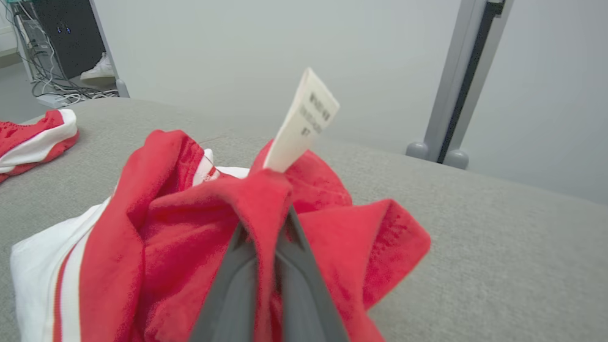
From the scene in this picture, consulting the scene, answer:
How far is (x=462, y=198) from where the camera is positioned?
0.28 m

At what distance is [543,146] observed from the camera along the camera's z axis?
0.51 metres

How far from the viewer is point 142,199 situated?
13.2cm

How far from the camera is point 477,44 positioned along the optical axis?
19.51 inches

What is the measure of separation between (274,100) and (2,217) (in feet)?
1.82

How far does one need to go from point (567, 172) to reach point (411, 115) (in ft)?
0.83

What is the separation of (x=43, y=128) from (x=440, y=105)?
1.947 ft

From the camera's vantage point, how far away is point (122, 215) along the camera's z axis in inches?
4.88

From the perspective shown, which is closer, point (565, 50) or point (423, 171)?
point (423, 171)

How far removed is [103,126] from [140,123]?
0.05 meters

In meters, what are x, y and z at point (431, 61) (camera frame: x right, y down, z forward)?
(0.209, -0.180, 0.524)

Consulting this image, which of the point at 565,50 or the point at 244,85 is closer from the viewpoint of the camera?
the point at 565,50

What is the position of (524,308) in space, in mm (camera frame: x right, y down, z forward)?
(131, 82, 184)

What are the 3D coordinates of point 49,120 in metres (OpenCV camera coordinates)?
(-0.305, -0.062, 0.329)

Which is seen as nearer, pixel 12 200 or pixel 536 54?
pixel 12 200

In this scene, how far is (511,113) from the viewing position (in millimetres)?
508

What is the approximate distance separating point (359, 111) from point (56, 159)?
512 millimetres

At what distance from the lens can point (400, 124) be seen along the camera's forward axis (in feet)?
1.96

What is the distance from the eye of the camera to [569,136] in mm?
484

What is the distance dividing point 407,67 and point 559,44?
0.20m

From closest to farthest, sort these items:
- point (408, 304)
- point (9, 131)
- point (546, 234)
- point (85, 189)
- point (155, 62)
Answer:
point (408, 304) < point (546, 234) < point (85, 189) < point (9, 131) < point (155, 62)

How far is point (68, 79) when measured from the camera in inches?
65.31

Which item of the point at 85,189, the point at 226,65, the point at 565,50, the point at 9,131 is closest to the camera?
the point at 85,189
